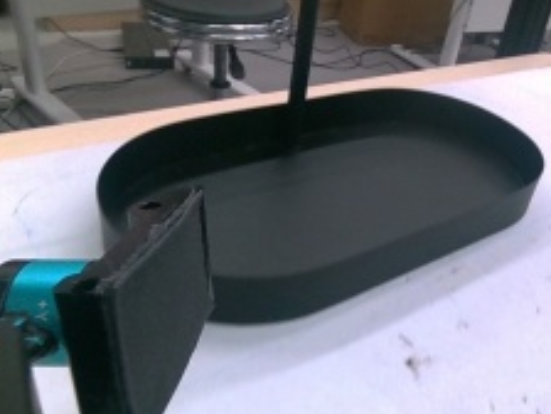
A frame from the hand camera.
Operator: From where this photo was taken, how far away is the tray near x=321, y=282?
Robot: 247 millimeters.
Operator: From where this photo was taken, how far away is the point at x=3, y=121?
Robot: 1687 millimeters.
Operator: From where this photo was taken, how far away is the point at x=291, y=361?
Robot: 234 millimeters.
